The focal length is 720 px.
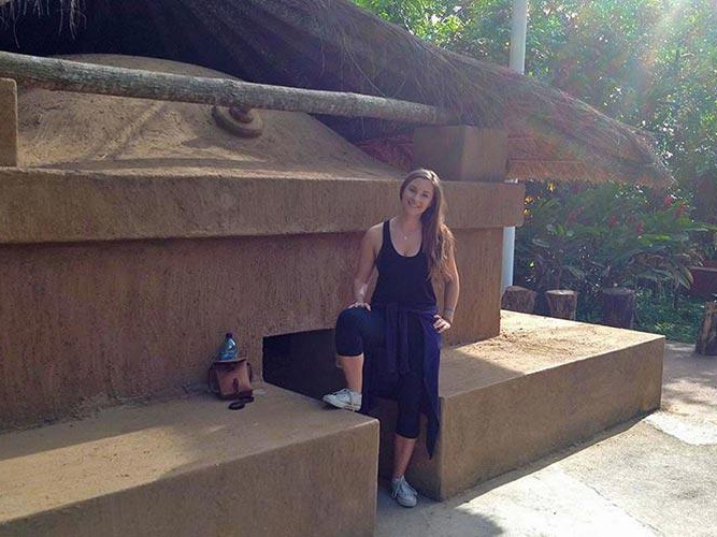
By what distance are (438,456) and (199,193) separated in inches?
72.9

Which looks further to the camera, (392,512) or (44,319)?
(392,512)

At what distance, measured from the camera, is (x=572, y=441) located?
491 centimetres

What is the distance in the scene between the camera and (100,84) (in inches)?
133

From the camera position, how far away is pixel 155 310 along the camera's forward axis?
338cm

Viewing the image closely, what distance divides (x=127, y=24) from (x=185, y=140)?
177 centimetres

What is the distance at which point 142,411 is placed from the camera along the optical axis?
328 centimetres

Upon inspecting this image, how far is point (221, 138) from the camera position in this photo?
170 inches

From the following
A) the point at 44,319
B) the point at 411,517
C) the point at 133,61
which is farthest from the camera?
the point at 133,61

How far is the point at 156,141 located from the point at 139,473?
1995 mm

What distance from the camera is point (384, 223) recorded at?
12.4 ft

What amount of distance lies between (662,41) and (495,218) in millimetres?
8966

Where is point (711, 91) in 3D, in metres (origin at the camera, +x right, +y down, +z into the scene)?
(5.94, -2.98, 12.30)

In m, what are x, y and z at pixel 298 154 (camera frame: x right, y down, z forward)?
(-0.38, -0.72, 4.56)

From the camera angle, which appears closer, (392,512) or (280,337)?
(392,512)

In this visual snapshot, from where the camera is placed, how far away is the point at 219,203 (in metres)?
3.44

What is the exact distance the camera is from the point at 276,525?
2.96 m

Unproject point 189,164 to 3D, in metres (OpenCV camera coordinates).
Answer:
(-0.86, -0.53, 3.66)

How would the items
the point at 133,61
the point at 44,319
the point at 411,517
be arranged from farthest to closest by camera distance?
the point at 133,61 → the point at 411,517 → the point at 44,319

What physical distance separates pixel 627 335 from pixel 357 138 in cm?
266

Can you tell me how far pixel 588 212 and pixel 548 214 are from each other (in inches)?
29.2

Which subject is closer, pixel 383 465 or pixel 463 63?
pixel 383 465

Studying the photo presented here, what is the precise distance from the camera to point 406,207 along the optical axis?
3.72 meters
